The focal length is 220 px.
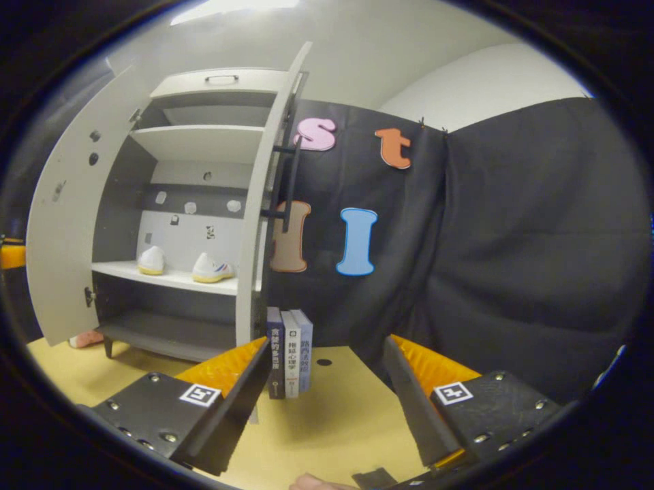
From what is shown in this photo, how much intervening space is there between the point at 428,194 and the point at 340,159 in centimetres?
46.3

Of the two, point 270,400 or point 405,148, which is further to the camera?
point 405,148

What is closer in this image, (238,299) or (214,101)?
(238,299)

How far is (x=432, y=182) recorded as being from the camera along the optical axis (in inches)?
38.40

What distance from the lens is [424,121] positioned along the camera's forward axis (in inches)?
42.32

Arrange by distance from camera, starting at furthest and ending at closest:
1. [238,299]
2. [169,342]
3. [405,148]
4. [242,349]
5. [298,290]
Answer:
1. [405,148]
2. [298,290]
3. [169,342]
4. [238,299]
5. [242,349]

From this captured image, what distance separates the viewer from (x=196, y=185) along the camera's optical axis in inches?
26.60

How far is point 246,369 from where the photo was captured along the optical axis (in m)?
0.096

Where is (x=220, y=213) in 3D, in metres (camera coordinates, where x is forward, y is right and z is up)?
(0.704, -0.378, 0.129)

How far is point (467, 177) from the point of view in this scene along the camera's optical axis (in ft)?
2.898

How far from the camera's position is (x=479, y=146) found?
0.819 metres

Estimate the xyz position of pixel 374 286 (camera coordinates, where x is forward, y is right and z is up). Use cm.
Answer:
(92.8, 20.8, -20.9)

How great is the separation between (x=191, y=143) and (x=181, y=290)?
1.830 ft

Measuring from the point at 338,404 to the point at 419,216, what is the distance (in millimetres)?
919

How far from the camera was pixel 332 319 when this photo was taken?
35.17 inches

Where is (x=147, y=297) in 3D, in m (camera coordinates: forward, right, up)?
(0.558, -0.637, -0.206)

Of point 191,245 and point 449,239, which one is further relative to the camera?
point 449,239

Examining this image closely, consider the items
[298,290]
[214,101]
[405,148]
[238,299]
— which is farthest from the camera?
[405,148]

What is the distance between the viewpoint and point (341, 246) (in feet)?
2.965

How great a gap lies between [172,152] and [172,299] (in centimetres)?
58.5

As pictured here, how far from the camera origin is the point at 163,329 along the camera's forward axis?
18.04 inches

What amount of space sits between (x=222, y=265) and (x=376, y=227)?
664 mm

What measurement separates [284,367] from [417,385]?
1.679ft
